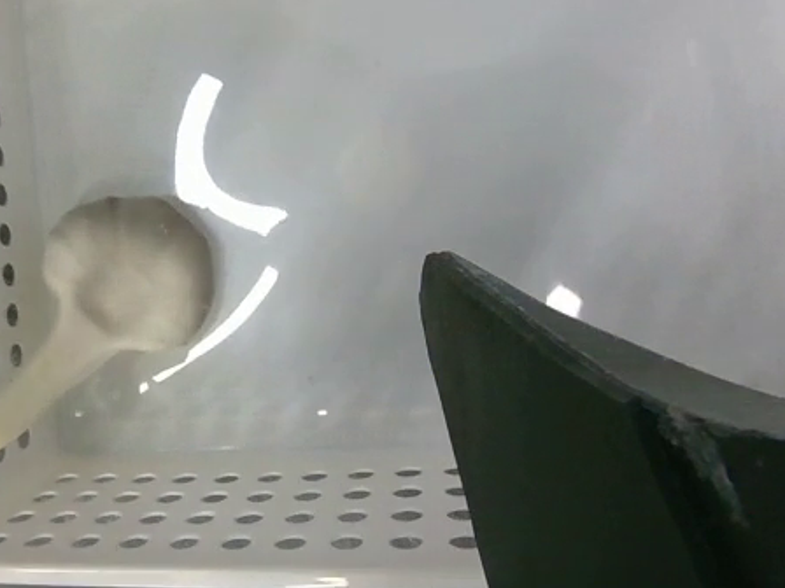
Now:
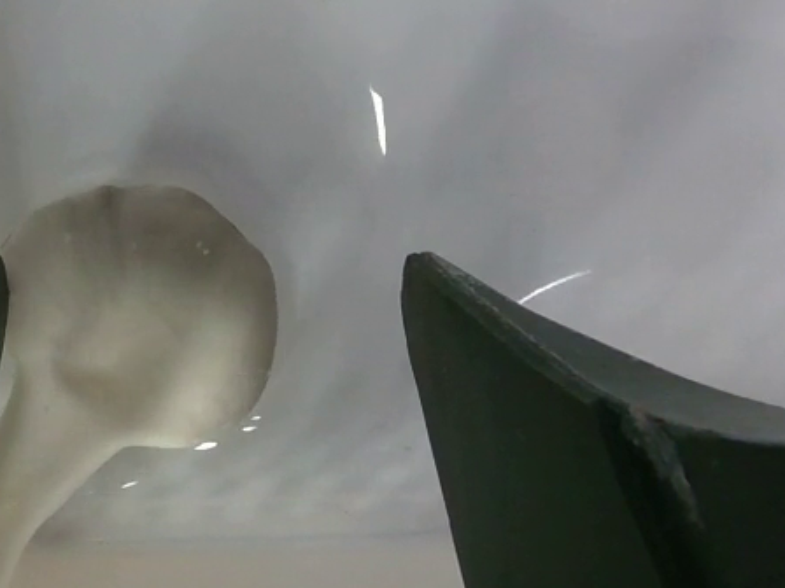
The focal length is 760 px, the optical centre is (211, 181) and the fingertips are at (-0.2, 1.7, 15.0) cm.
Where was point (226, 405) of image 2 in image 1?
[181, 324]
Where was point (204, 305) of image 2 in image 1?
[164, 264]
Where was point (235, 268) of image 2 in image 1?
[182, 242]
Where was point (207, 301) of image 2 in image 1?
[166, 262]
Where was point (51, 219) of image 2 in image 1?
[77, 213]
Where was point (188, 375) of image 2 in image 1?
[156, 305]
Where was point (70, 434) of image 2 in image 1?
[84, 336]
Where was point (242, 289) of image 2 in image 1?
[187, 255]
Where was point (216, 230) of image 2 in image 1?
[172, 219]
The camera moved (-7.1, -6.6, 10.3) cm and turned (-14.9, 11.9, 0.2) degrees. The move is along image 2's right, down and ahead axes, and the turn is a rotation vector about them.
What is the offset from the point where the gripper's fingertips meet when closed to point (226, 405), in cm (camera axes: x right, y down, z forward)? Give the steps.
Same point in image 1: (181, 324)
Lens distortion: small
Without the rotation = (181, 324) rotated by (14.9, -11.9, -0.2) degrees = (20, 126)
Shift in y = 126 - 405 = -279 px
Pixels from centre = 126 - 181 = -55 px
Depth = (focal length × move down - pixels from centre × move ahead) / shift = (760 × (-6.6) - (-55) × 10.3) / (-279) = (-5016 - (-566.5)) / (-279) = -4449.5 / (-279) = 15.9 cm
Right of the camera = (x - centre x) × depth / focal length = (226 - 211) × 15.9 / 760 = 0.3 cm
Down from the camera = (y - centre y) × depth / focal length = (405 - 181) × 15.9 / 760 = 4.7 cm
From the fingertips = (right, down, depth) - fingertips = (0.3, 4.7, 15.9) - (-0.2, 1.7, 15.0) = (0.5, 3.0, 0.9) cm
Would the fingertips close on that exact spot? no
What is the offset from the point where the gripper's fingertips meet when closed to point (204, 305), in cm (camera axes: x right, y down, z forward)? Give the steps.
Same point in image 1: (164, 264)
Lens distortion: small
Without the rotation = (164, 264) rotated by (14.9, -11.9, -0.2) degrees = (-1, 64)
Shift in y = 64 - 305 = -241 px
Pixels from centre = 64 - 181 = -117 px
Depth = (focal length × move down - pixels from centre × move ahead) / shift = (760 × (-6.6) - (-117) × 10.3) / (-241) = (-5016 - (-1205.1)) / (-241) = -3810.9 / (-241) = 15.8 cm
Right of the camera = (x - centre x) × depth / focal length = (204 - 211) × 15.8 / 760 = -0.1 cm
Down from the camera = (y - centre y) × depth / focal length = (305 - 181) × 15.8 / 760 = 2.6 cm
From the fingertips = (right, down, depth) - fingertips = (-0.1, 2.6, 15.8) - (-0.2, 1.7, 15.0) = (0.1, 0.9, 0.8) cm
Would the fingertips close on that exact spot? maybe
